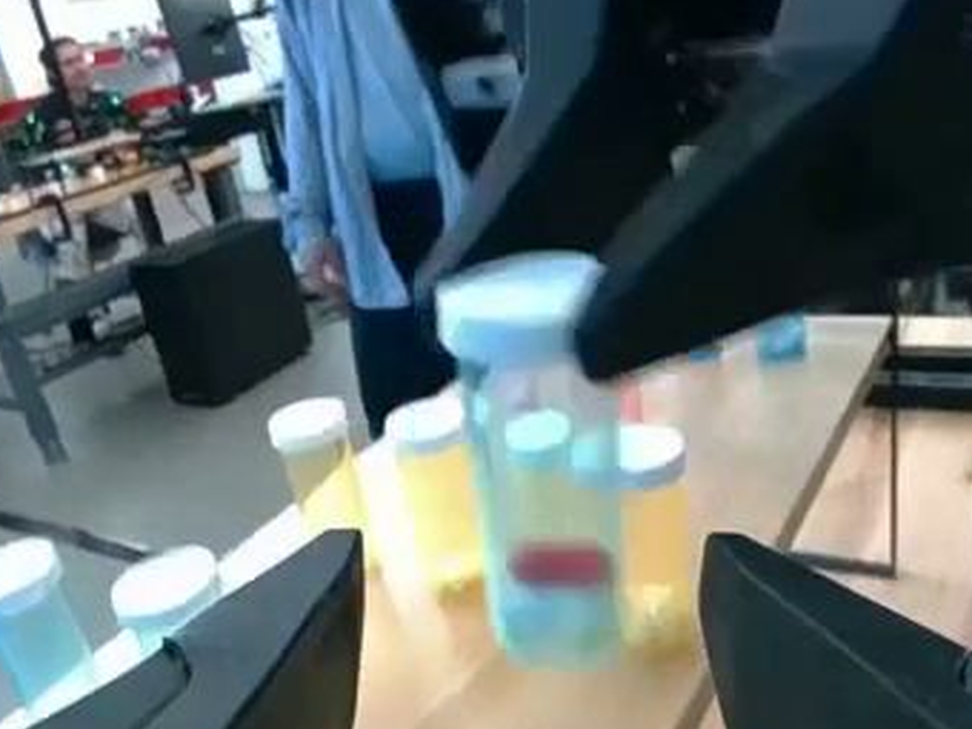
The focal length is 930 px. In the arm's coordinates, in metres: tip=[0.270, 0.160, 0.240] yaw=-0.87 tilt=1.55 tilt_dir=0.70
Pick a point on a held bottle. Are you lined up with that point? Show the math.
Held bottle: at (530, 478)
Going straight down, the gripper lands: below the image
Offset right in the image ≈ -0.001 m
Offset up in the image ≈ 0.031 m
Image right, in the arm's axes = (cos(yaw), sin(yaw)) = (cos(-0.87), sin(-0.87)) = (0.645, -0.764)
Image up, in the arm's axes = (-sin(yaw), cos(yaw)) = (0.764, 0.645)
Move = offset right × image right + offset up × image up = -0.001 × (0.645, -0.764) + 0.031 × (0.764, 0.645) = (0.023, 0.021) m
New position = tip + move = (0.270, 0.160) + (0.023, 0.021) = (0.293, 0.181) m
Length of the move = √(0.023² + 0.021²) = 0.031 m
Lined up (within 0.02 m)? 0.031 ≥ 0.02, so no
